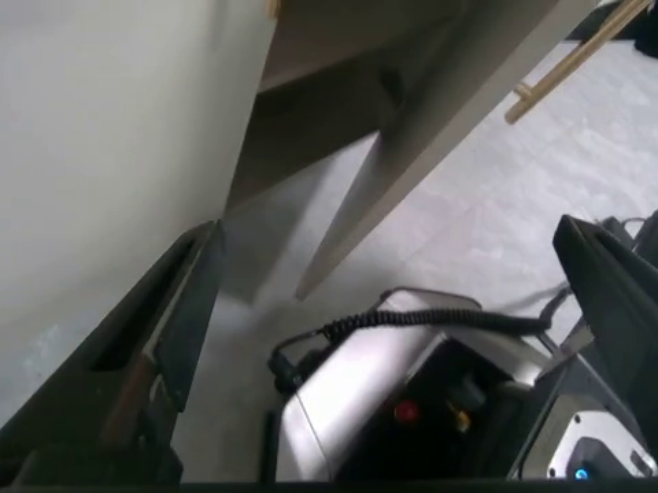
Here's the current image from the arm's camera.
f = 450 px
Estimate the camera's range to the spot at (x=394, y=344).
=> The spot at (x=394, y=344) sits about 57.8 cm away.
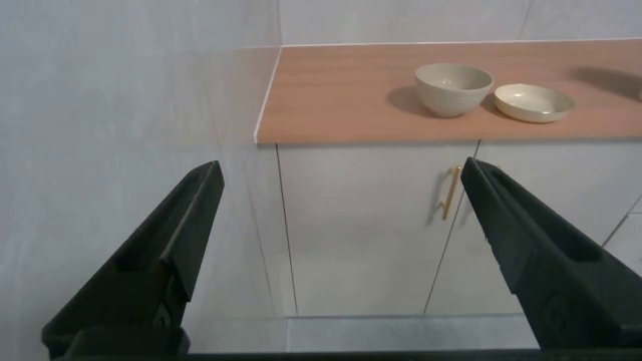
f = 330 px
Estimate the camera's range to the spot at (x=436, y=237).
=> The spot at (x=436, y=237) sits about 78.0 cm away.
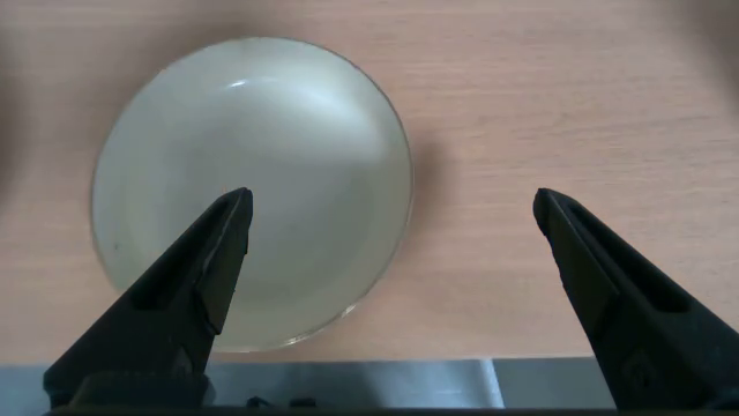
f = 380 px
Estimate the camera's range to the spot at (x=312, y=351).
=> The spot at (x=312, y=351) sits about 19.1 cm away.
